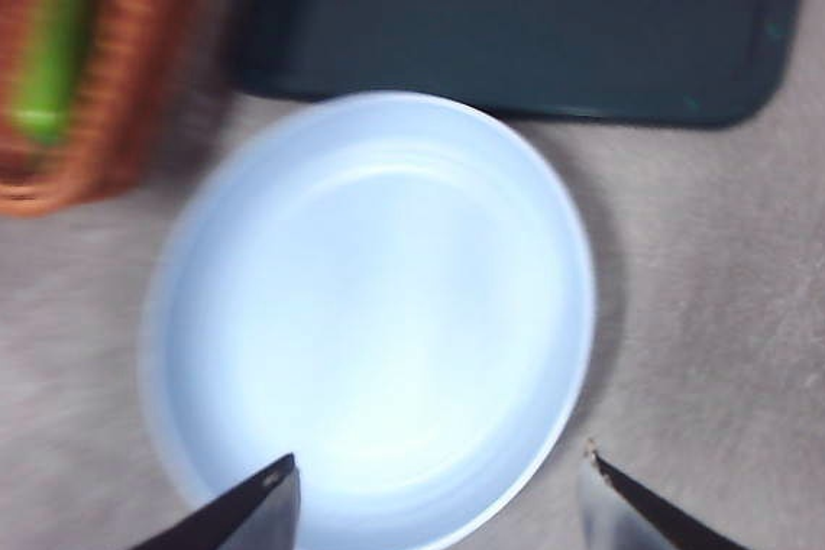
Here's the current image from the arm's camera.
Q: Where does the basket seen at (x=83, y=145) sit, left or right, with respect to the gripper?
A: left
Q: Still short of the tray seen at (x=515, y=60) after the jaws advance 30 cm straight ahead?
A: No
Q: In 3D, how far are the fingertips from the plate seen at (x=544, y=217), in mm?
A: 168
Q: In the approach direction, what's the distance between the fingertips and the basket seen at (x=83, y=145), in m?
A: 0.198
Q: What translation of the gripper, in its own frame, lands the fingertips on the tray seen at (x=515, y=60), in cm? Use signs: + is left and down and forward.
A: -3.4, -8.5, 21.7
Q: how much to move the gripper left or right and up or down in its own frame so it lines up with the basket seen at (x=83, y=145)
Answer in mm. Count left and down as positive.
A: 158, -50
